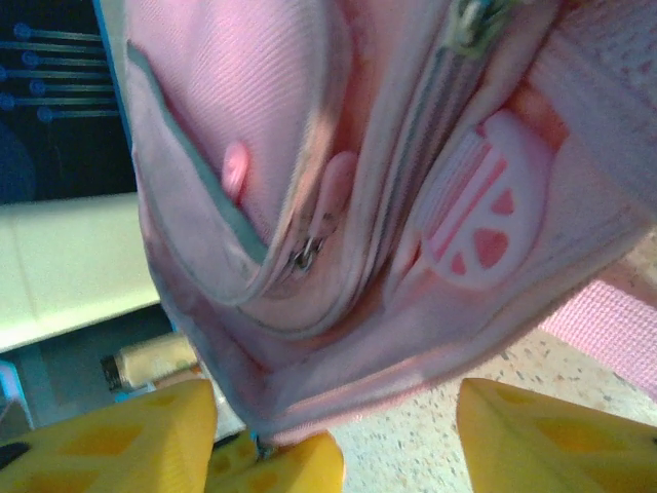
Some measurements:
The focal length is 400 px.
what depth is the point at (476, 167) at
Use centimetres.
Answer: Depth: 8.4 cm.
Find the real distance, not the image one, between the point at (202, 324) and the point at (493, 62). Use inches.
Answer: approx 7.7 in
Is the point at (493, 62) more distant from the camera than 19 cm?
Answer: No
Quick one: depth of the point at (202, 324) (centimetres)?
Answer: Roughly 22.7 cm.
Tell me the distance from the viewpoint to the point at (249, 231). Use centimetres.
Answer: About 15.8 cm.
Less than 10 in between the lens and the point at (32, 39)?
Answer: No
